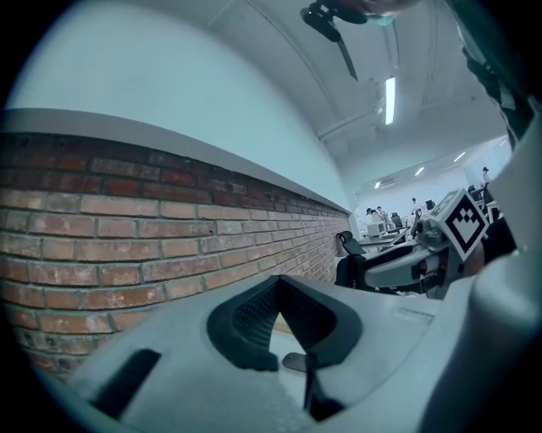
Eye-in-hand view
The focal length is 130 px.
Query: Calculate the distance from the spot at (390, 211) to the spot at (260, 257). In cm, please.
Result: 563.0
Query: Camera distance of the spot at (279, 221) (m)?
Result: 0.743
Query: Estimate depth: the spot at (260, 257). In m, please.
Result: 0.556
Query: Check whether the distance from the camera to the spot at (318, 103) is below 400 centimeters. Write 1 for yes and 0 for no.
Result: 1
